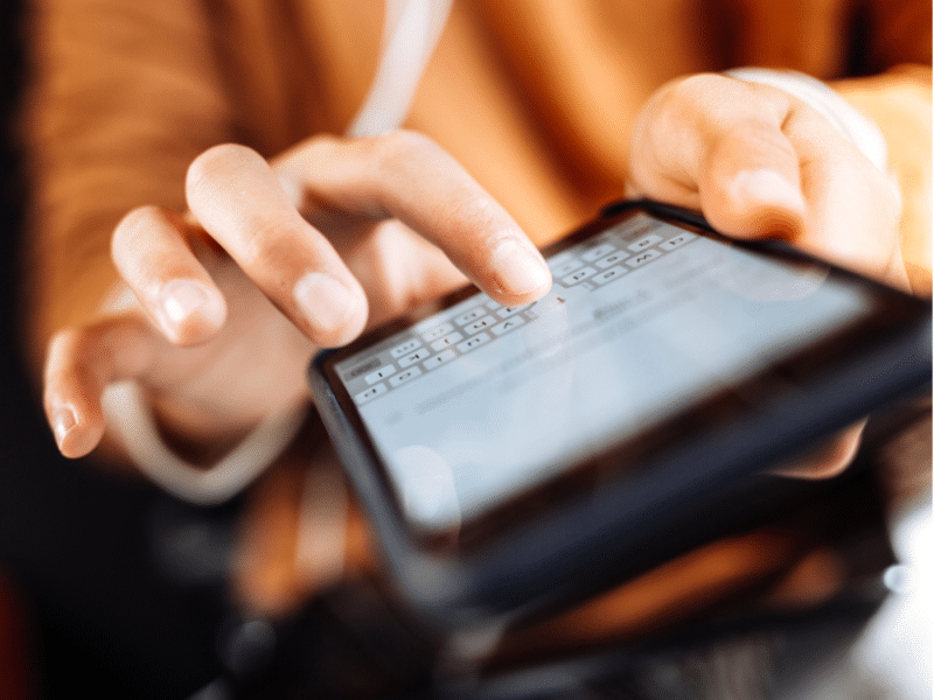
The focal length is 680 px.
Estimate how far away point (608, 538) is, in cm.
12.6
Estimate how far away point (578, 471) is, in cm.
13.5
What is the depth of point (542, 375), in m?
0.16
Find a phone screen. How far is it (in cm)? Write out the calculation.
Position in the image: (577, 362)
Edges: (371, 441), (824, 268)
Span in the image = sqrt((824 - 371)^2 + (441 - 268)^2) = 485 px
True span: about 11.5 cm
Distance = focal length * true span / span in the image = 680 * 11.5 / 485 = 16.1 cm
